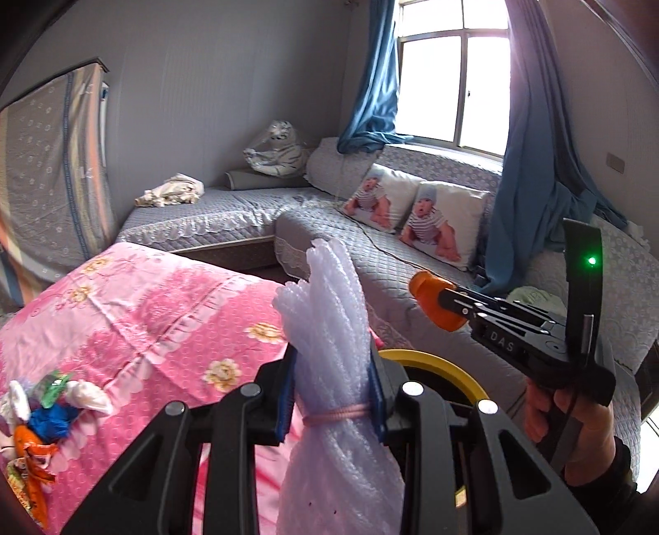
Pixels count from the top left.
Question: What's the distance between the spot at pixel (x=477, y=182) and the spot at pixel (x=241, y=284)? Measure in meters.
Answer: about 1.208 m

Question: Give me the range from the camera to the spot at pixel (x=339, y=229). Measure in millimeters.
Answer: about 1179 mm

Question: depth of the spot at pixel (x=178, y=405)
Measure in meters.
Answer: about 0.063 m

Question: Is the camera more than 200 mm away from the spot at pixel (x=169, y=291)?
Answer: yes

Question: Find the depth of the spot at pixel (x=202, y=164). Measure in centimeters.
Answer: about 184.0 cm

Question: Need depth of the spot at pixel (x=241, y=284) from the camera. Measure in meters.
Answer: about 0.458 m

